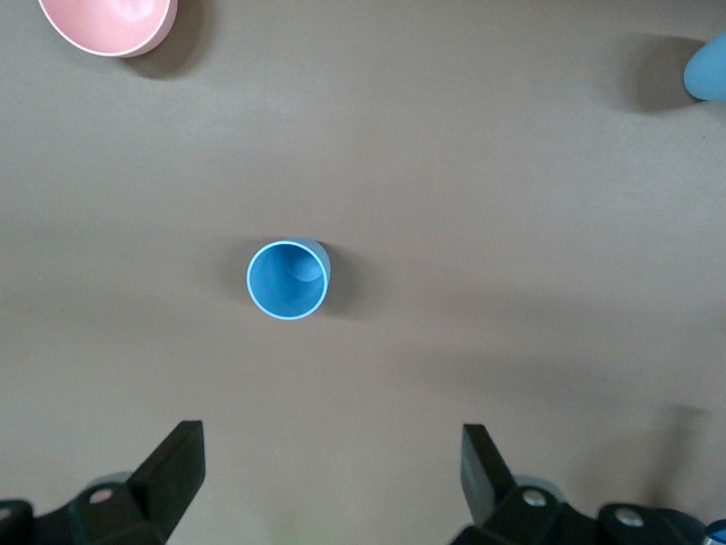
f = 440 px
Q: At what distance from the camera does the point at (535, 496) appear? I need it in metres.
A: 0.103 m.
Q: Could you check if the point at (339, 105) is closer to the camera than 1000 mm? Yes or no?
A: Yes
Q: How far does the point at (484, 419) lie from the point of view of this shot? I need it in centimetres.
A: Somewhere near 56.4 cm.
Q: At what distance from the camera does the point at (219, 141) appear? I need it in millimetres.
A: Its depth is about 504 mm.
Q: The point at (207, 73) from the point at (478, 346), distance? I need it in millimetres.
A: About 450 mm.
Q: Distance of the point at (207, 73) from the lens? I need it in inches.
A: The camera is 19.2 in from the point at (207, 73).
